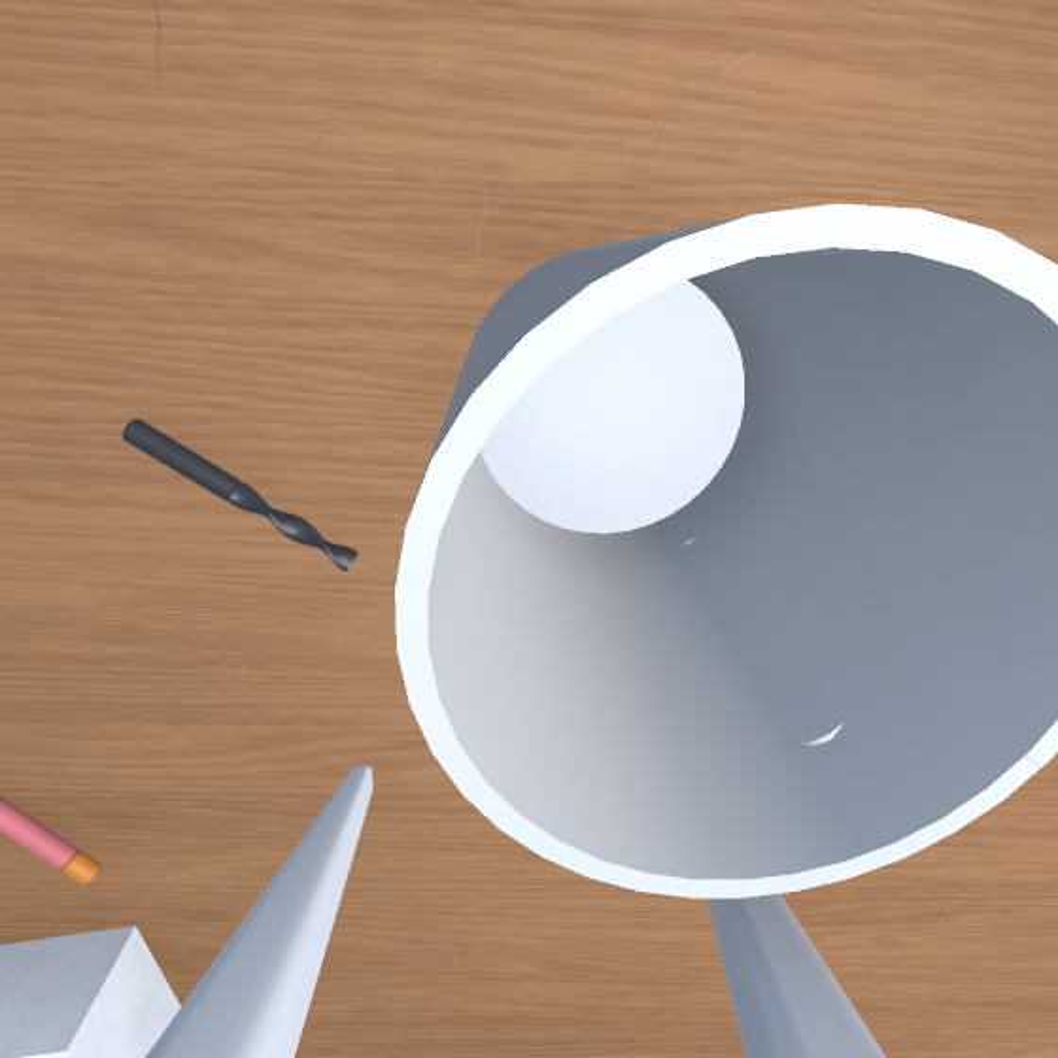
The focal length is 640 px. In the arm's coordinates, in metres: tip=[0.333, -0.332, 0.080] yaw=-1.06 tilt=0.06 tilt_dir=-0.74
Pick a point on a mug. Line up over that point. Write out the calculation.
Mug: pixel (745, 550)
Going straight down, the gripper lands at: (517, 600)
Offset right in the image ≈ 0.047 m
Offset up in the image ≈ 0.033 m
Image right, in the arm's axes = (cos(yaw), sin(yaw)) = (cos(-1.06), sin(-1.06)) = (0.489, -0.872)
Image up, in the arm's axes = (-sin(yaw), cos(yaw)) = (0.872, 0.489)
Move = offset right × image right + offset up × image up = 0.047 × (0.489, -0.872) + 0.033 × (0.872, 0.489) = (0.052, -0.025) m
Goal = tip + move = (0.333, -0.332) + (0.052, -0.025) = (0.385, -0.357) m
Distance to move = √(0.052² + (-0.025)²) = 0.058 m
Lined up before the move (within 0.02 m)? 0.058 ≥ 0.02, so no
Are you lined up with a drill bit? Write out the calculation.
Drill bit: pixel (229, 488)
Going straight down, the gripper lands at: (517, 600)
Offset right in the image ≈ -0.072 m
Offset up in the image ≈ 0.035 m
Image right, in the arm's axes = (cos(yaw), sin(yaw)) = (cos(-1.06), sin(-1.06)) = (0.489, -0.872)
Image up, in the arm's axes = (-sin(yaw), cos(yaw)) = (0.872, 0.489)
Move = offset right × image right + offset up × image up = -0.072 × (0.489, -0.872) + 0.035 × (0.872, 0.489) = (-0.005, 0.080) m
Goal = tip + move = (0.333, -0.332) + (-0.005, 0.080) = (0.328, -0.252) m
Distance to move = √((-0.005)² + 0.080²) = 0.080 m
Lined up (within 0.02 m)? 0.080 ≥ 0.02, so no
